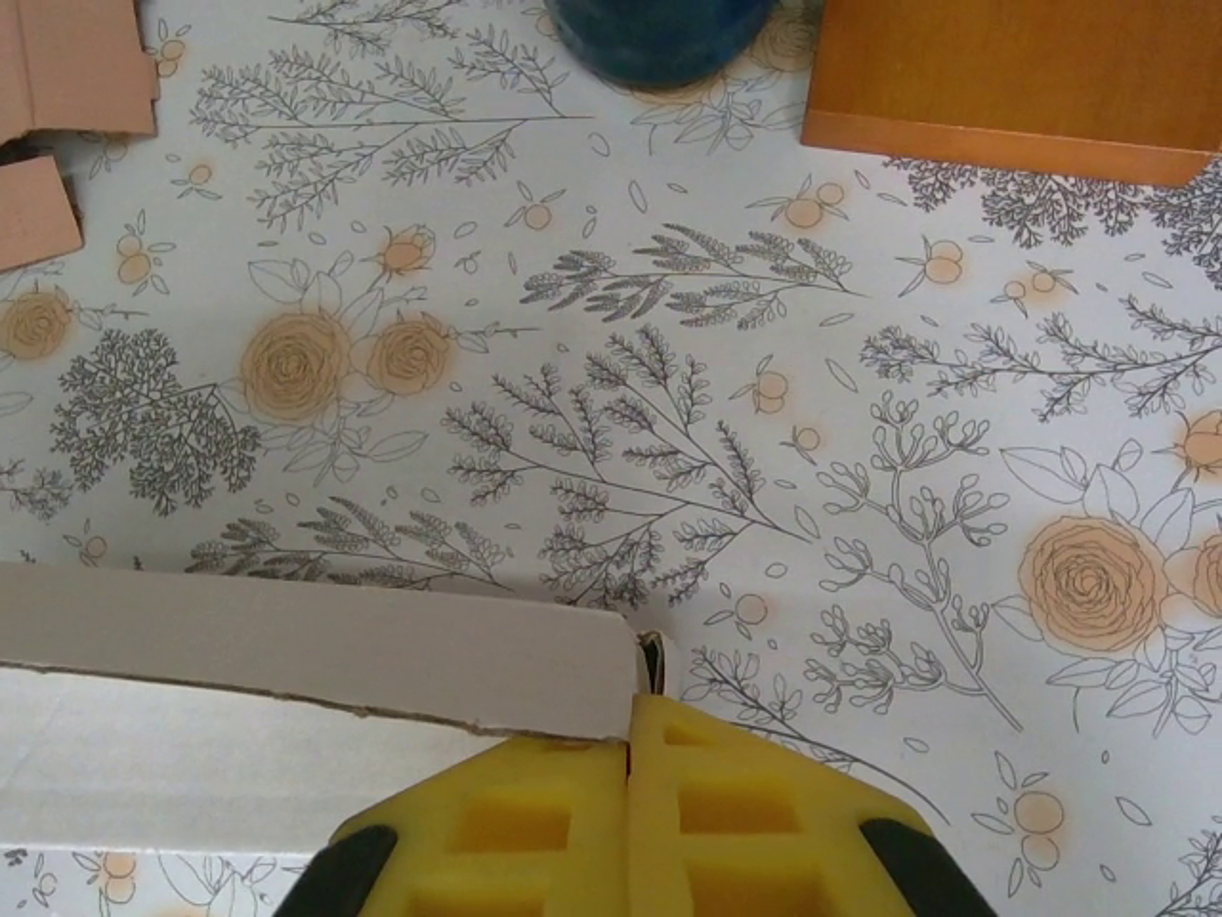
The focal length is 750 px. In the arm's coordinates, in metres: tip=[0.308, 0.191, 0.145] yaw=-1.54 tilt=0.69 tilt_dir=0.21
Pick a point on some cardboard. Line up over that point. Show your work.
Cardboard: pixel (79, 71)
Where the gripper would land: (683, 681)
Gap right in the image ~ -0.215 m
Gap up in the image ~ 0.220 m
Image right, in the arm's axes = (cos(yaw), sin(yaw)) = (cos(-1.54), sin(-1.54)) = (0.031, -1.000)
Image up, in the arm's axes = (-sin(yaw), cos(yaw)) = (1.000, 0.031)
Move = gap right * image right + gap up * image up = -0.215 * (0.031, -1.000) + 0.220 * (1.000, 0.031) = (0.213, 0.222) m
Goal = tip + move = (0.308, 0.191) + (0.213, 0.222) = (0.521, 0.413) m
Distance to move = sqrt(0.213**2 + 0.222**2) = 0.308 m
Already lined up (within 0.02 m)? 0.308 >= 0.02, so no
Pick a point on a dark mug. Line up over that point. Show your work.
Dark mug: pixel (638, 42)
Where the gripper would land: (683, 681)
Gap right in the image ~ -0.006 m
Gap up in the image ~ 0.197 m
Image right, in the arm's axes = (cos(yaw), sin(yaw)) = (cos(-1.54), sin(-1.54)) = (0.031, -1.000)
Image up, in the arm's axes = (-sin(yaw), cos(yaw)) = (1.000, 0.031)
Move = gap right * image right + gap up * image up = -0.006 * (0.031, -1.000) + 0.197 * (1.000, 0.031) = (0.197, 0.012) m
Goal = tip + move = (0.308, 0.191) + (0.197, 0.012) = (0.505, 0.203) m
Distance to move = sqrt(0.197**2 + 0.012**2) = 0.197 m
Already lined up (within 0.02 m)? 0.197 >= 0.02, so no
